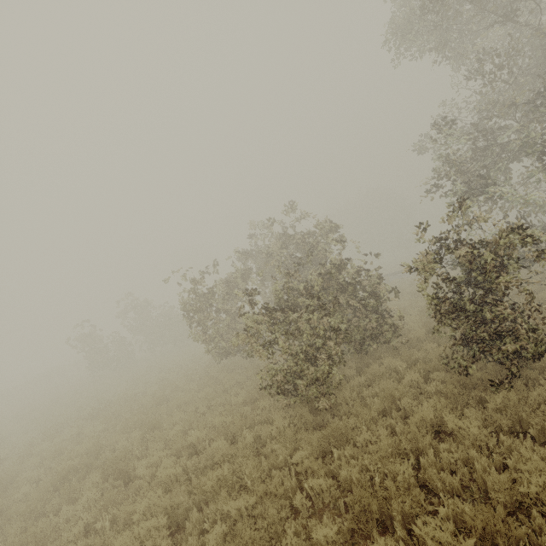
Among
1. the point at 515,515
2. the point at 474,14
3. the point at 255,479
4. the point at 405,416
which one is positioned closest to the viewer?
the point at 515,515

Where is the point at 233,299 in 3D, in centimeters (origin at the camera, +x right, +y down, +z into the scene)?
(-198, 134, 1360)

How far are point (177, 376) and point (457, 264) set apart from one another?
15.8 meters

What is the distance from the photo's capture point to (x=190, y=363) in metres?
18.1

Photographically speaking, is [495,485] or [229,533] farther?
[229,533]

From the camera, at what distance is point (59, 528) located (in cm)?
649

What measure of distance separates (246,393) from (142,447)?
147 inches

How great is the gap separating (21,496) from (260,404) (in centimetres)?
753

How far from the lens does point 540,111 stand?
29.9 feet

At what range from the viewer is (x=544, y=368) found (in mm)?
6398

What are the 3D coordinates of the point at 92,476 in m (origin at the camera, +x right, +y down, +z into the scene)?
(-5.28, 5.95, 7.98)

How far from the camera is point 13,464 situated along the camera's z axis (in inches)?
407

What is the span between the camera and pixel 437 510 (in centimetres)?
431

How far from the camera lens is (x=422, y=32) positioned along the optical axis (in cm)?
1007

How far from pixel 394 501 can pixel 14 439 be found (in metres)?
19.2

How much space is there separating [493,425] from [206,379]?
11143 mm

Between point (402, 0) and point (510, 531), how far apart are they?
17.7 metres

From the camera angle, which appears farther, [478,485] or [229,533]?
[229,533]

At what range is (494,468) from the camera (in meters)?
4.34

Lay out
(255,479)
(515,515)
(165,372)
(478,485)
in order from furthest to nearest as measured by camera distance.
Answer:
(165,372), (255,479), (478,485), (515,515)

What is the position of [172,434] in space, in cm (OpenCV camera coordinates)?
(-322, 519, 877)

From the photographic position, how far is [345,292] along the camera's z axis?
9.69m

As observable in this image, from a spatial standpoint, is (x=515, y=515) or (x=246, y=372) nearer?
(x=515, y=515)
